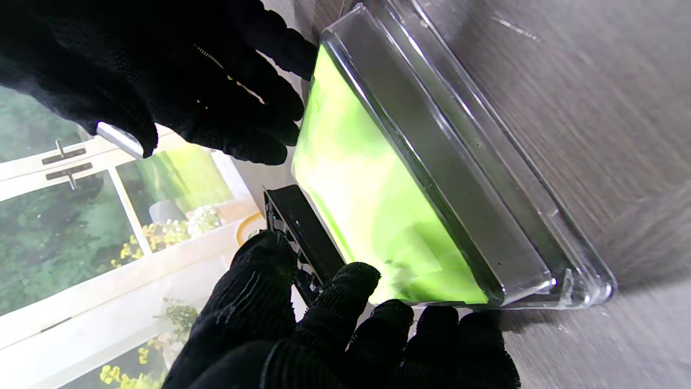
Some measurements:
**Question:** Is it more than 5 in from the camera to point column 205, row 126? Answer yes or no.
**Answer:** Yes.

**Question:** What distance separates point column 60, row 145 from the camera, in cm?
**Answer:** Approx. 55.2 cm.

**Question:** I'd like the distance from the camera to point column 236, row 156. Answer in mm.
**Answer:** Approx. 174 mm.

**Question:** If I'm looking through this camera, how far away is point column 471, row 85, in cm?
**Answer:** Approx. 9.2 cm.

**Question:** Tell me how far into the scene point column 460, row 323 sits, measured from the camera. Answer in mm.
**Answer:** Approx. 115 mm.

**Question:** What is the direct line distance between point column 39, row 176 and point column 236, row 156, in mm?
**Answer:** Approx. 584 mm.

